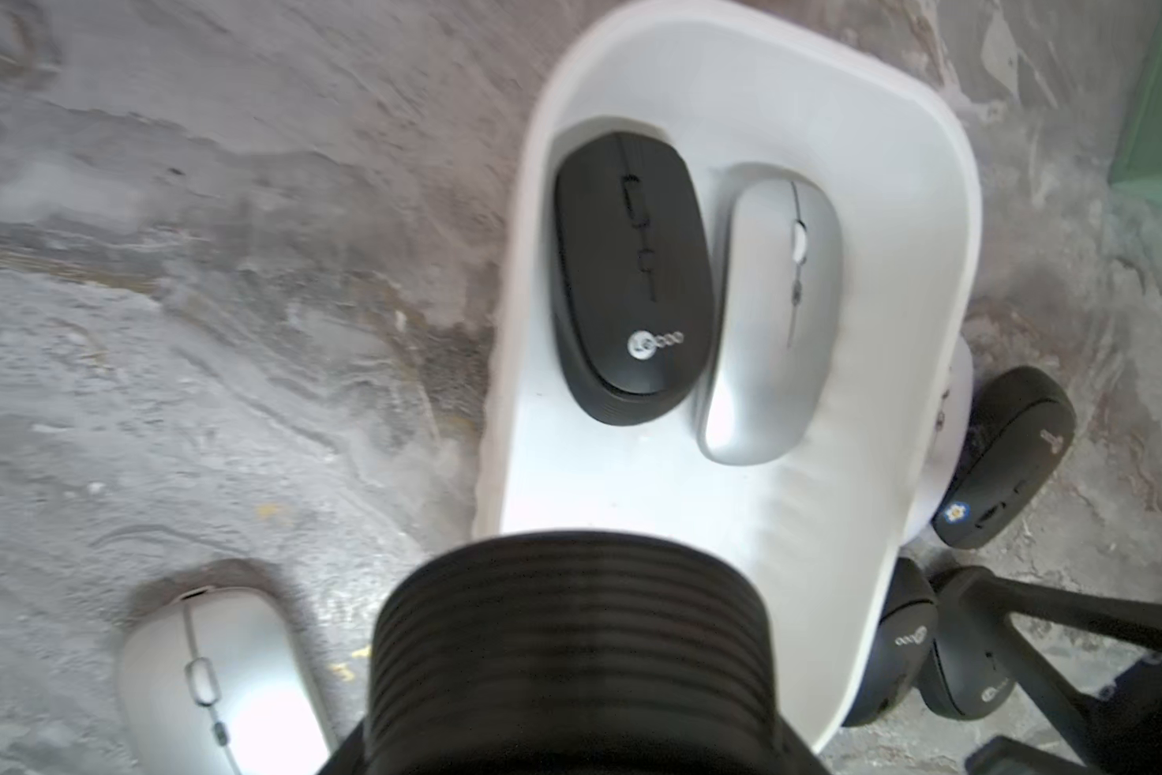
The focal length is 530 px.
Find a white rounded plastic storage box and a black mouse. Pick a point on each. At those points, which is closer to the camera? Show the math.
White rounded plastic storage box: pixel (692, 69), depth ≈ 15.7 cm
Black mouse: pixel (635, 297), depth ≈ 18.4 cm
Depths: 15.7 < 18.4
Answer: white rounded plastic storage box
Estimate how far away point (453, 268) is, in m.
0.19
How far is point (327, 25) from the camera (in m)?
0.16
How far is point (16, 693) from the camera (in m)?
0.18
